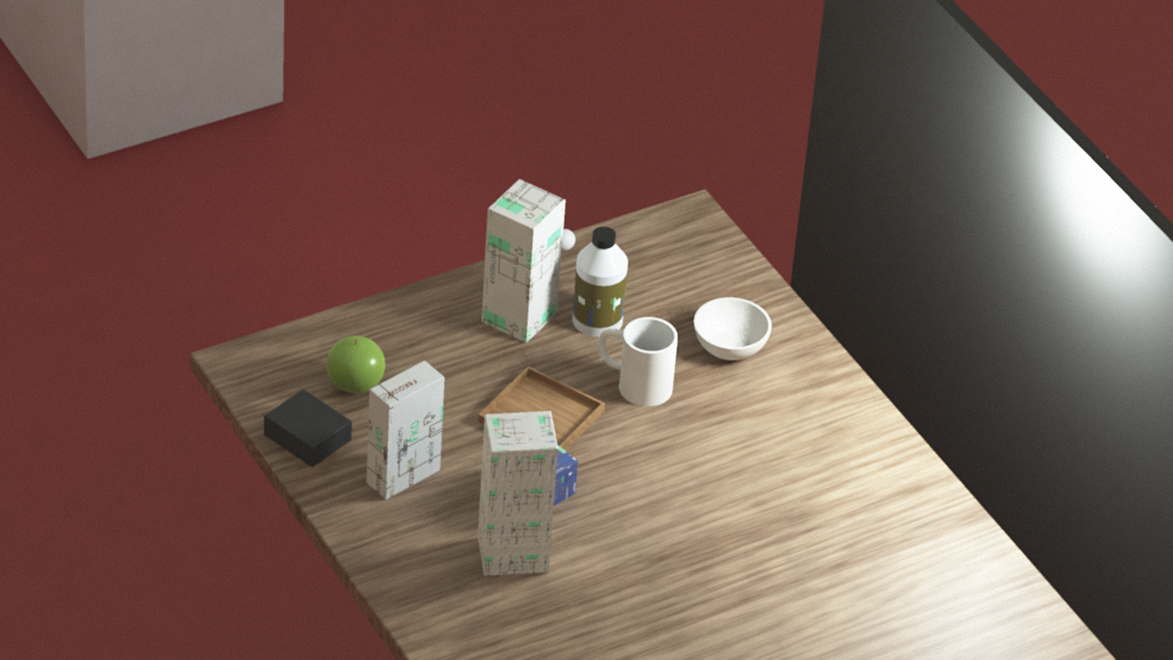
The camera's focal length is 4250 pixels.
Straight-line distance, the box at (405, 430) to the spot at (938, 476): sixty-eight centimetres.
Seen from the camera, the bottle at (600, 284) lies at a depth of five hundred forty-two centimetres.
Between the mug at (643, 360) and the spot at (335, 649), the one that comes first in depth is the mug at (643, 360).
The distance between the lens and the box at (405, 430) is five hundred eighteen centimetres.
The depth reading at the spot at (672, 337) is five hundred thirty-seven centimetres.
